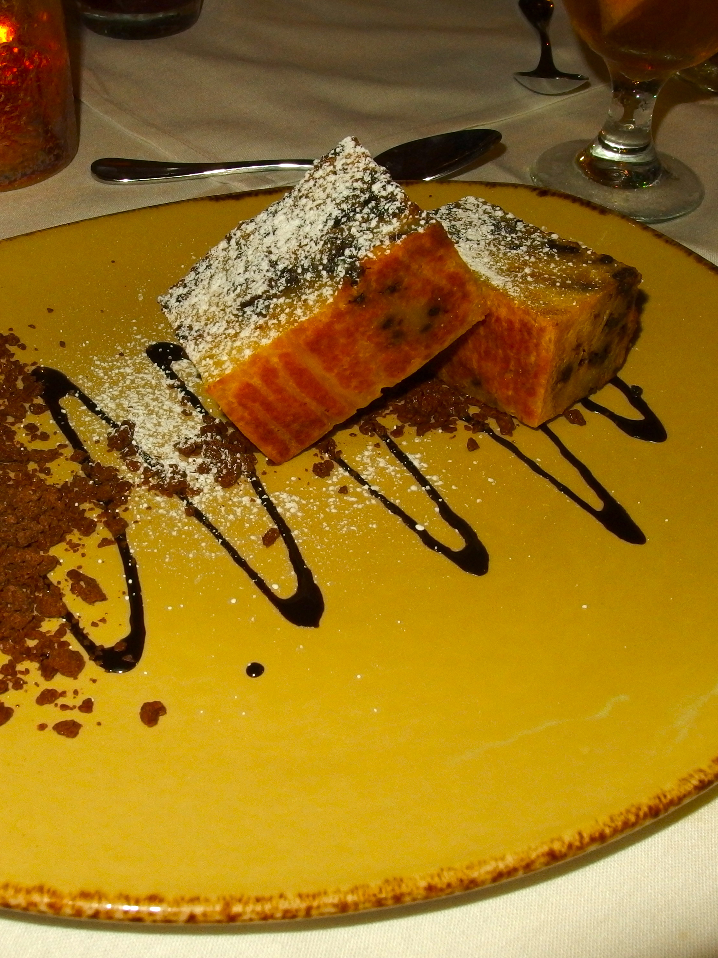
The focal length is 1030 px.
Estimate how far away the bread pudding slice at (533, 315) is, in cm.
34.2
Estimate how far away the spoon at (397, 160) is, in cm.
41.4
